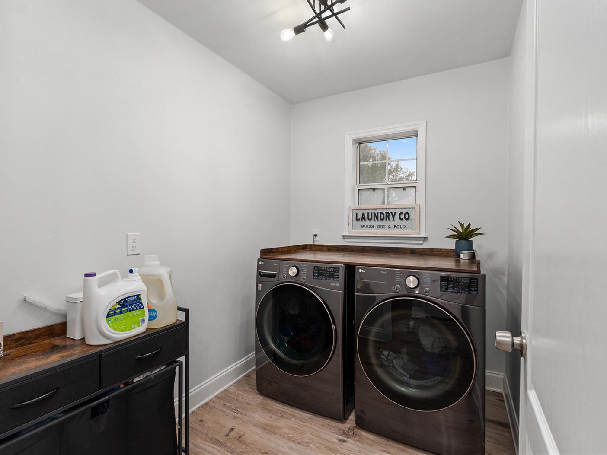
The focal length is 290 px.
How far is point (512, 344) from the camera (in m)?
0.709
